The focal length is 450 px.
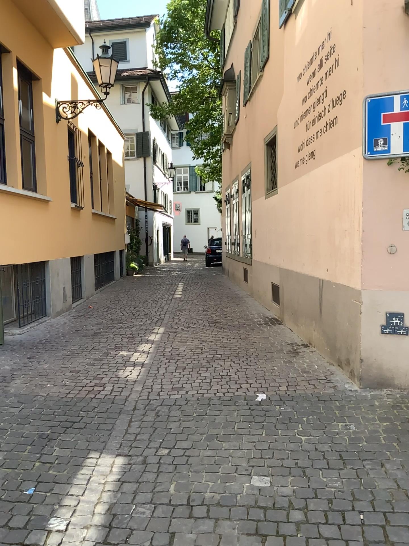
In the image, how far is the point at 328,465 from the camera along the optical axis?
285 cm

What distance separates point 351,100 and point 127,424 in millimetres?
3445

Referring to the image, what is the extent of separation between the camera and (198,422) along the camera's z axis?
3.59m

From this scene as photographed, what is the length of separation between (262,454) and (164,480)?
0.68 m

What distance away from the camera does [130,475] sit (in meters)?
2.84

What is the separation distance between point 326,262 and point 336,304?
51cm

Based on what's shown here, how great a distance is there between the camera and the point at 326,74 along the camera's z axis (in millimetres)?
4828

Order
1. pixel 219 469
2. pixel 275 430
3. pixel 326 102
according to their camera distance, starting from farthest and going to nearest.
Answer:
pixel 326 102
pixel 275 430
pixel 219 469

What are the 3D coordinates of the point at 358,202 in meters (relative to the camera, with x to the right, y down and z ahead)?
(1.41, -0.64, 4.21)

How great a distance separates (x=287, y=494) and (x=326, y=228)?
3.01m

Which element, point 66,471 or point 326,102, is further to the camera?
point 326,102

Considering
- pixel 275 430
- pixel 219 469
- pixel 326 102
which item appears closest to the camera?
pixel 219 469

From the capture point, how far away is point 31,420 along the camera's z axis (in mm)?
3623

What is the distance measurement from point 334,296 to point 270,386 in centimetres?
116

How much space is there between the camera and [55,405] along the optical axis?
3941mm

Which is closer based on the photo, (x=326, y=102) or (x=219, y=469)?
(x=219, y=469)

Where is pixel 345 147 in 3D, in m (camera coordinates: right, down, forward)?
(1.34, -1.19, 4.35)

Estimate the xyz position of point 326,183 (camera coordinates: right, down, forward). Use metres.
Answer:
(1.28, -0.94, 4.83)

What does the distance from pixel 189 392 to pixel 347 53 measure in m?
3.49

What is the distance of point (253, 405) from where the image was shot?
390 cm

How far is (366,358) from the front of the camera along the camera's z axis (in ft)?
14.0

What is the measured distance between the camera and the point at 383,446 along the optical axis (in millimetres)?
3051
